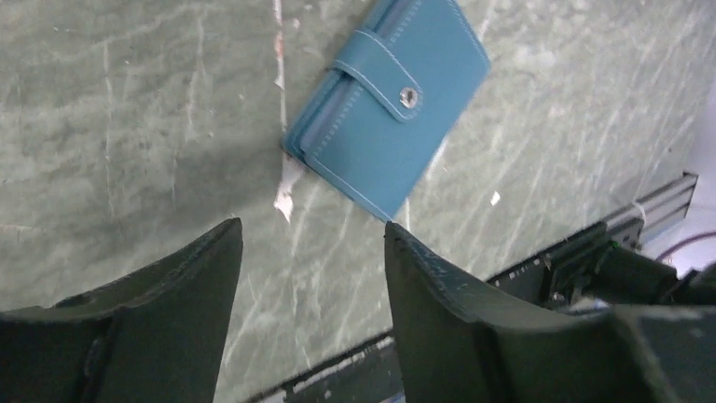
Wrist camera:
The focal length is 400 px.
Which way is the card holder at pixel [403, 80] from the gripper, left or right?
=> right
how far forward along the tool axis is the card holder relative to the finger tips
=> 7.1 cm
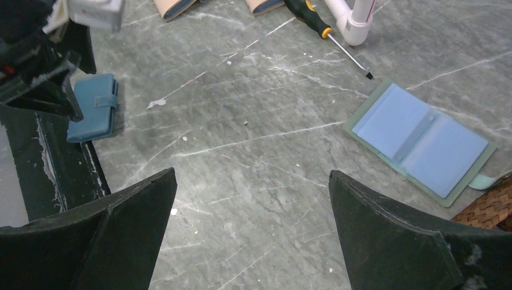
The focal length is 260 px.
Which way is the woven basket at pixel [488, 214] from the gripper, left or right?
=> right
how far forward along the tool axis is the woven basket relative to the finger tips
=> 3.0 cm
